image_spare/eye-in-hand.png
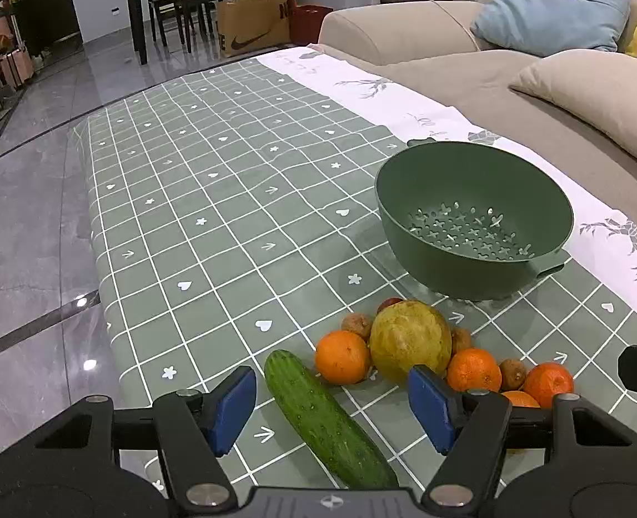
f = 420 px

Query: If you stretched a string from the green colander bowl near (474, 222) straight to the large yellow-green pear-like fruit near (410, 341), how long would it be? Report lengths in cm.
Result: 22.9
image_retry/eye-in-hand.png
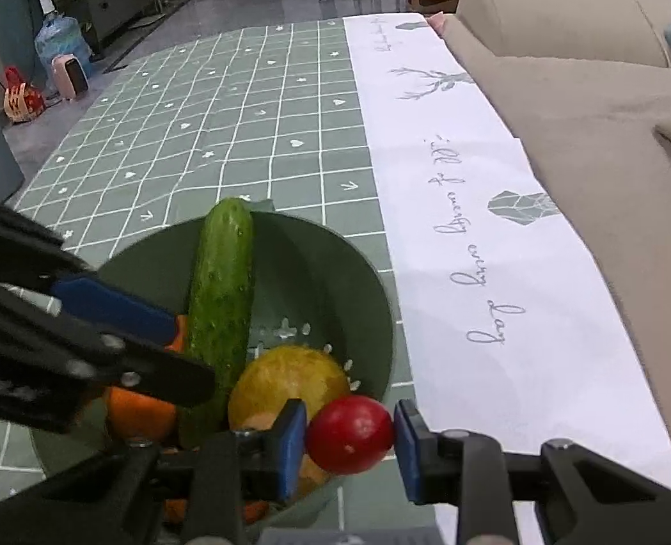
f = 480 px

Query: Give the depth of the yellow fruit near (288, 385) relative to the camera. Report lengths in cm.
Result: 22.0
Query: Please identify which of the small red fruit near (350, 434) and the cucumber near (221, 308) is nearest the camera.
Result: small red fruit
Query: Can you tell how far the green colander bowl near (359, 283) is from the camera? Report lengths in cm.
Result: 25.1
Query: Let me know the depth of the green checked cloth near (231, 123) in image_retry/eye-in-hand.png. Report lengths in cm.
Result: 55.8
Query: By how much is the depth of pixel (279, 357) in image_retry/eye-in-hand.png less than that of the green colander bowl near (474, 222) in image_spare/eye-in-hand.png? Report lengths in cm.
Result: 22.3
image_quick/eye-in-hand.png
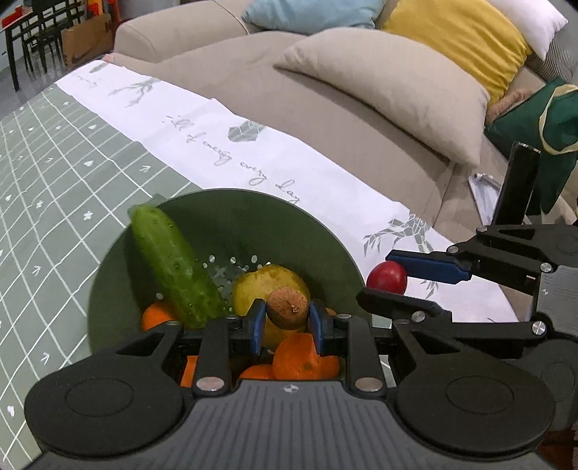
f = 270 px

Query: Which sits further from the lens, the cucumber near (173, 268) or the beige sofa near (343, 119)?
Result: beige sofa
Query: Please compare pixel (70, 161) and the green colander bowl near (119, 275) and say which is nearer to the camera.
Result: green colander bowl near (119, 275)
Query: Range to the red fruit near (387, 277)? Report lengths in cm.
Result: 15.5
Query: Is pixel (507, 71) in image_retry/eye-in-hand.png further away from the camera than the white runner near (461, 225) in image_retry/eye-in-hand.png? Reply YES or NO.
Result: YES
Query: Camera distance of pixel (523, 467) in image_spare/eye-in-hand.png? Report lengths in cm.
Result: 25.4
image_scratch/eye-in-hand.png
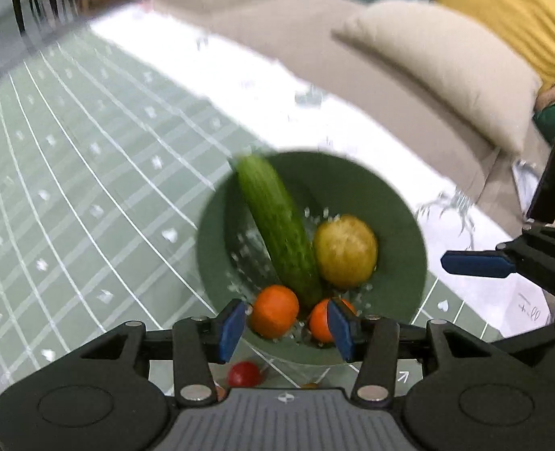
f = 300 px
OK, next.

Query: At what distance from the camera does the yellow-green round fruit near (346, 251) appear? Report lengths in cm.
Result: 25.9
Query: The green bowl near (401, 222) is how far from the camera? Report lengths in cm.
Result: 26.7
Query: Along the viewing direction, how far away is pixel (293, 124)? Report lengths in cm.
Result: 40.8
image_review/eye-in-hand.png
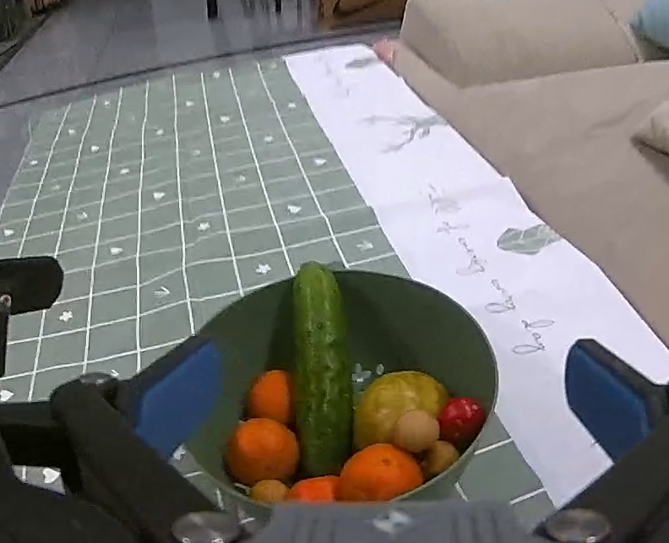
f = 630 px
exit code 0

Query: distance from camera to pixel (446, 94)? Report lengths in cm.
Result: 88.8
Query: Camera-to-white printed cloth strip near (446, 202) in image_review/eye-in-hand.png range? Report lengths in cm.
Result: 64.8
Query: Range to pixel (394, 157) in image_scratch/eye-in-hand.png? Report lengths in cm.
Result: 39.9
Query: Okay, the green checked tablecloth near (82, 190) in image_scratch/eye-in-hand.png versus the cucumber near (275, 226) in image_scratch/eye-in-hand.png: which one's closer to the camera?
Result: cucumber
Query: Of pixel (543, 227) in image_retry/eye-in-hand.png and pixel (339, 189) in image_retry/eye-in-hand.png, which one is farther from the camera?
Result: pixel (339, 189) in image_retry/eye-in-hand.png
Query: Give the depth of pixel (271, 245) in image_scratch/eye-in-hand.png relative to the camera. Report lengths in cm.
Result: 25.7
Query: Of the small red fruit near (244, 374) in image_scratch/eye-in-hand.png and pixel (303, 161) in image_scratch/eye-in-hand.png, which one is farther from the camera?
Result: pixel (303, 161) in image_scratch/eye-in-hand.png
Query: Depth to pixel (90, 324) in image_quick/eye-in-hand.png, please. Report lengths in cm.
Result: 13.5
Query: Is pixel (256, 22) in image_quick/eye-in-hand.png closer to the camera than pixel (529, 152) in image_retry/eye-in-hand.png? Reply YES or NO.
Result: NO
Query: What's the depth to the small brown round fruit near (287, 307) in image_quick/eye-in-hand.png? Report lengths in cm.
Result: 14.3
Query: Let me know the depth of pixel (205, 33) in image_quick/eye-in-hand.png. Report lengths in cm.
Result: 59.5
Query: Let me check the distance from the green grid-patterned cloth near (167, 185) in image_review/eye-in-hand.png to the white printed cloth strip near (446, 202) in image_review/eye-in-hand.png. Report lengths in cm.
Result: 33.3
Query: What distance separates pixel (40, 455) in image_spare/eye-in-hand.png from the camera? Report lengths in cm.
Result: 6.0
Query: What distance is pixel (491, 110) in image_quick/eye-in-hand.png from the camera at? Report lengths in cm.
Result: 53.4
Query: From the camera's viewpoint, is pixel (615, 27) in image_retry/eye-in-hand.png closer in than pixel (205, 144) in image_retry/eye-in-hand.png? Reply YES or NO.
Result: NO
